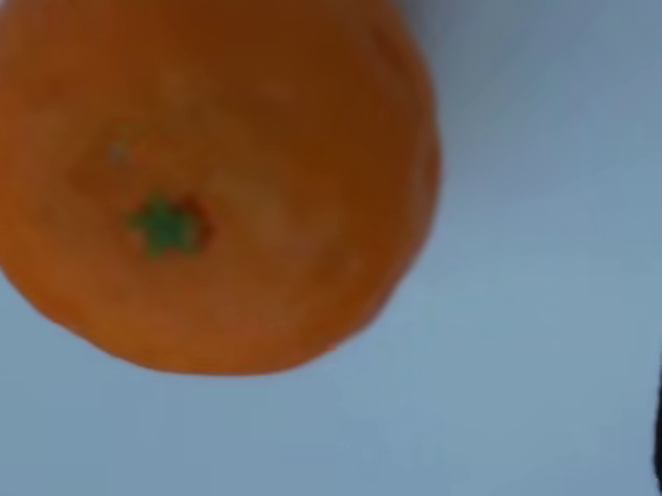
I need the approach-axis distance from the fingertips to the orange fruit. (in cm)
The approach depth from the fingertips to the orange fruit is about 3.4 cm.

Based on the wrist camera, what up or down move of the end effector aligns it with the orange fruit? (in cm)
The TCP, moving up or down in the tool frame to center on the orange fruit, needs to go 1.2 cm up.

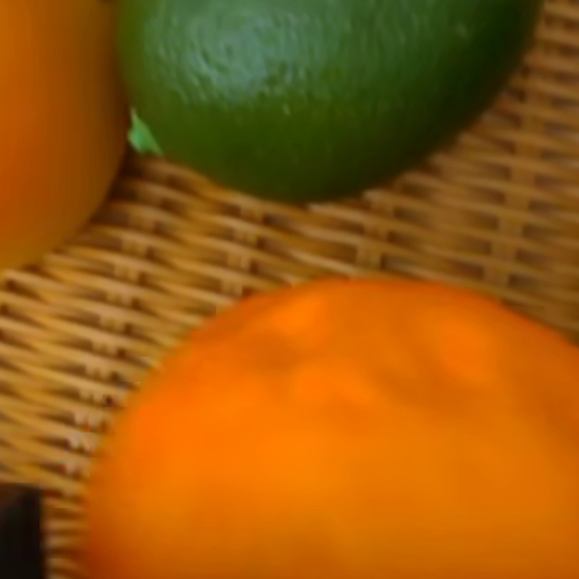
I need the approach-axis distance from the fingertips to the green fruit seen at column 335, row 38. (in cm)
The approach depth from the fingertips to the green fruit seen at column 335, row 38 is about 5.8 cm.

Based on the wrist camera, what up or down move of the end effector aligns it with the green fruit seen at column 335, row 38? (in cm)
The TCP, moving up or down in the tool frame to center on the green fruit seen at column 335, row 38, needs to go 5.0 cm up.

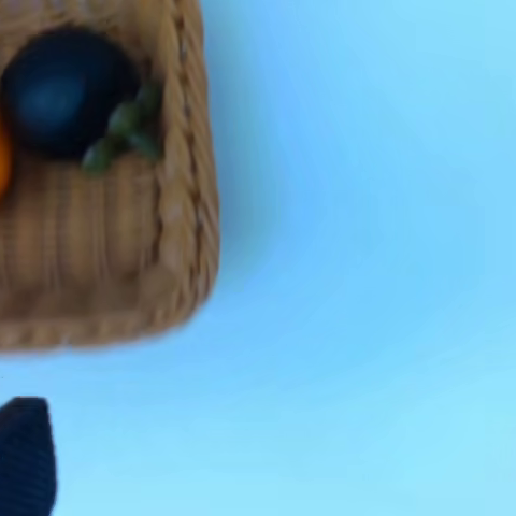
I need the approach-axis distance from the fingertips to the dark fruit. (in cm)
The approach depth from the fingertips to the dark fruit is about 19.8 cm.

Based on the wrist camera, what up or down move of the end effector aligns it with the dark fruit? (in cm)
The TCP, moving up or down in the tool frame to center on the dark fruit, needs to go 2.9 cm up.

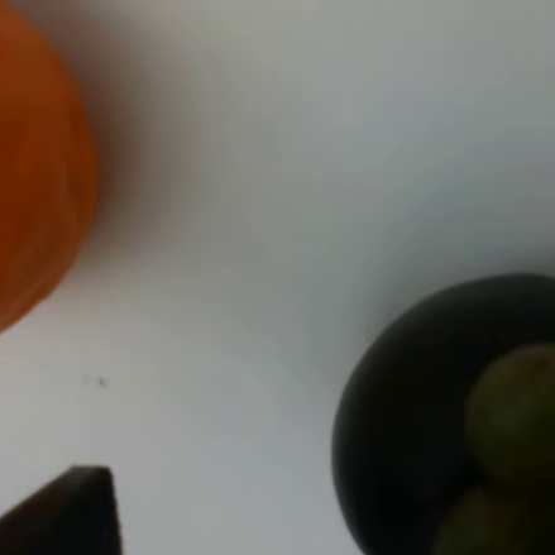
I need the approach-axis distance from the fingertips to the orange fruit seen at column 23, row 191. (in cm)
The approach depth from the fingertips to the orange fruit seen at column 23, row 191 is about 1.7 cm.

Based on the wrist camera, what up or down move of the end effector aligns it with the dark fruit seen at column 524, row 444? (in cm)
The TCP, moving up or down in the tool frame to center on the dark fruit seen at column 524, row 444, needs to go 1.1 cm up.

